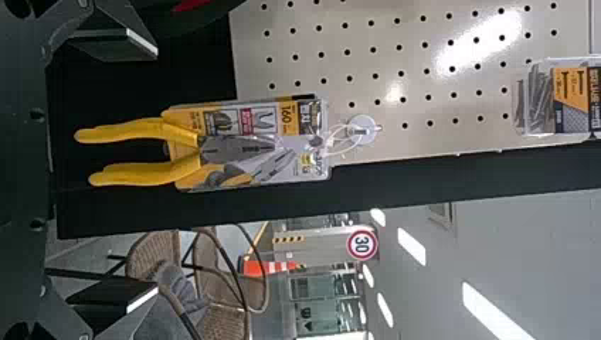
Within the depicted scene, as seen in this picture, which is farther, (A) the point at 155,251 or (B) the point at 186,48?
(A) the point at 155,251

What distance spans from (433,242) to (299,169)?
12.752ft

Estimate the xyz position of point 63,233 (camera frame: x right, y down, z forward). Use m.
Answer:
(-0.307, 0.082, 0.386)

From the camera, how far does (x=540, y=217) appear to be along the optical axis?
257.3cm

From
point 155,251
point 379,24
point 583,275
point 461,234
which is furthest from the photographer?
point 461,234

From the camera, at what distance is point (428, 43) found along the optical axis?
0.341 metres

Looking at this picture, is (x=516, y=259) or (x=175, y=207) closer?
(x=175, y=207)

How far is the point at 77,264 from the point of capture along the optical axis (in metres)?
1.529

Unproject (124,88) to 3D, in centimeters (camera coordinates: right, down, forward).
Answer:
(-20.7, -9.2, 35.0)

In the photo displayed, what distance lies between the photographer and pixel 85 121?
0.355m

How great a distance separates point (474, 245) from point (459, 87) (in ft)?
11.001

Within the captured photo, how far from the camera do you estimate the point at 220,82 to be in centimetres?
35.0

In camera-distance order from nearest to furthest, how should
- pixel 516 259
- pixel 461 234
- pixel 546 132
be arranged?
pixel 546 132, pixel 516 259, pixel 461 234

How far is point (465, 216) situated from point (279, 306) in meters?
2.880

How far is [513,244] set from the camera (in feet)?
9.066

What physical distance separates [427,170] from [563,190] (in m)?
0.174

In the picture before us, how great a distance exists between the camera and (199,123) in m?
0.255

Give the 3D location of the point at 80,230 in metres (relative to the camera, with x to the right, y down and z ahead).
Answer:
(-0.285, 0.078, 0.387)

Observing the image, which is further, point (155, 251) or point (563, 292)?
point (563, 292)

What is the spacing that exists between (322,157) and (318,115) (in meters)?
0.037

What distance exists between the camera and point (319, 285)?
456.2cm

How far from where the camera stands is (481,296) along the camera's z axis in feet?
9.832

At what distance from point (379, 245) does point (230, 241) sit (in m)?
2.277
